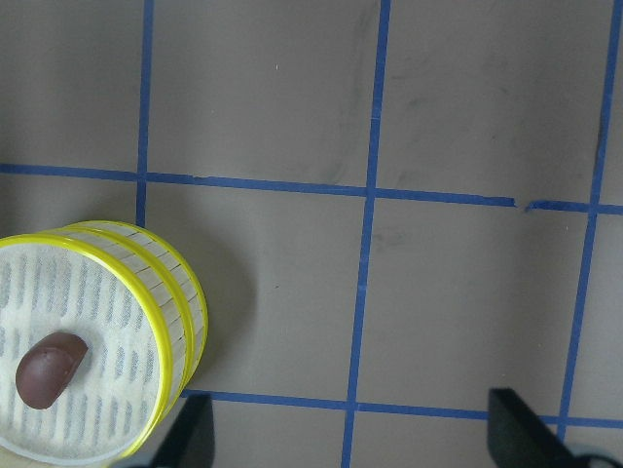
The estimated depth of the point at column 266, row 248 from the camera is 49 centimeters.
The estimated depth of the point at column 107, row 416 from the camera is 42 centimeters.
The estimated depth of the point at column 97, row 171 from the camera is 48 centimeters.
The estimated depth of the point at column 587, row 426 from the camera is 50 centimeters.
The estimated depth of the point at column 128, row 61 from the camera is 47 centimeters.
